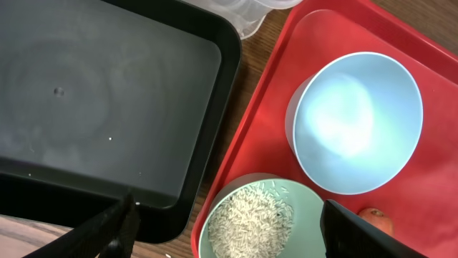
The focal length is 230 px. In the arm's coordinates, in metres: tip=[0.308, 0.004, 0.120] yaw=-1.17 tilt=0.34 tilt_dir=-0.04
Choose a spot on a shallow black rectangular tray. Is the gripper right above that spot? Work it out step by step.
Shallow black rectangular tray: pixel (56, 194)
Spot straight below the gripper: (211, 154)
Offset right in the image: about -0.137 m
Offset up in the image: about -0.042 m
Image right, in the arm's axes = (cos(yaw), sin(yaw)) = (cos(-1.17), sin(-1.17)) = (0.390, -0.921)
Image up, in the arm's axes = (-sin(yaw), cos(yaw)) = (0.921, 0.390)
Move = offset right * image right + offset up * image up = -0.137 * (0.390, -0.921) + (-0.042) * (0.921, 0.390) = (-0.092, 0.110) m
New position = tip + move = (0.308, 0.004) + (-0.092, 0.110) = (0.216, 0.114) m
Length of the move = sqrt((-0.092)^2 + 0.110^2) = 0.143 m
Lined up (within 0.02 m)? 0.143 >= 0.02, so no
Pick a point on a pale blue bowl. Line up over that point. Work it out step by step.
Pale blue bowl: pixel (353, 122)
Spot straight below the gripper: (211, 154)
Offset right in the image: about 0.151 m
Offset up in the image: about 0.018 m
Image right, in the arm's axes = (cos(yaw), sin(yaw)) = (cos(-1.17), sin(-1.17)) = (0.390, -0.921)
Image up, in the arm's axes = (-sin(yaw), cos(yaw)) = (0.921, 0.390)
Move = offset right * image right + offset up * image up = 0.151 * (0.390, -0.921) + 0.018 * (0.921, 0.390) = (0.075, -0.132) m
New position = tip + move = (0.308, 0.004) + (0.075, -0.132) = (0.383, -0.128) m
Length of the move = sqrt(0.075^2 + (-0.132)^2) = 0.152 m
Lined up to begin with (within 0.02 m)? 0.152 >= 0.02, so no
